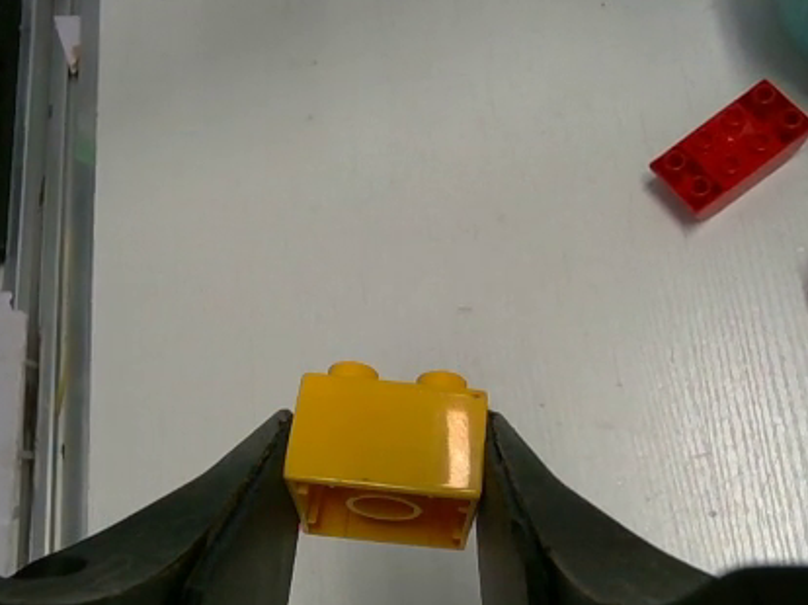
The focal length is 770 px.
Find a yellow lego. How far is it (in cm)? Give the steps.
Position in the image: (385, 455)
Edge pixels: (289, 445), (483, 463)
Size in pixels = sqrt((483 - 289)**2 + (463 - 445)**2) = 195 px
Actual size ~ 3.1 cm
Distance from the camera = focal length * actual size / size in pixels = 770 * 3.1 / 195 = 12.2 cm
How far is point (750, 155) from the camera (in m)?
0.325
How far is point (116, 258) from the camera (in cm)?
42.1
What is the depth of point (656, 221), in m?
0.347
